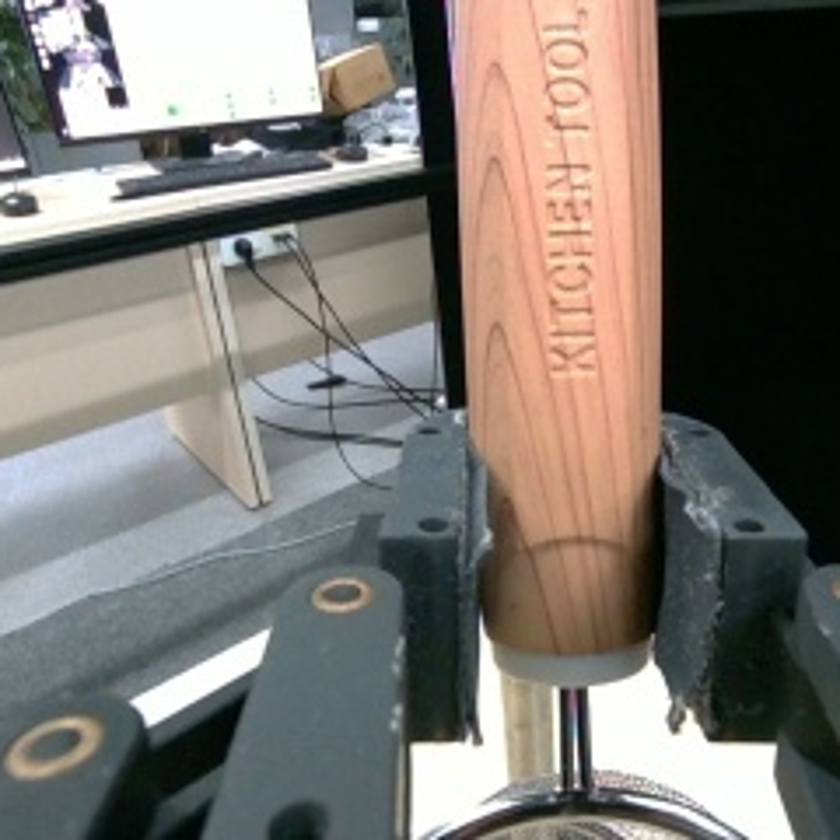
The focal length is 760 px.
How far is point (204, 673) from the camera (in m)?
0.503
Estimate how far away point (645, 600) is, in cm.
10.0
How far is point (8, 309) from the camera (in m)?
1.388
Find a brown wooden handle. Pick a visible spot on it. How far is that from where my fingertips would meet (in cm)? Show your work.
Where the fingertips would meet: pixel (566, 464), depth ≈ 11.2 cm
Brown wooden handle: pixel (554, 57), depth ≈ 8.5 cm
Ahead = object depth - fingertip depth = 8.5 - 11.2 = -2.7 cm
Right of the fingertips ≈ -0.4 cm
Down from the fingertips ≈ -4.7 cm
Straight-line distance = √(ahead² + right² + down²) = √((-2.7)² + (-0.4)² + (-4.7)²) = 5.4 cm
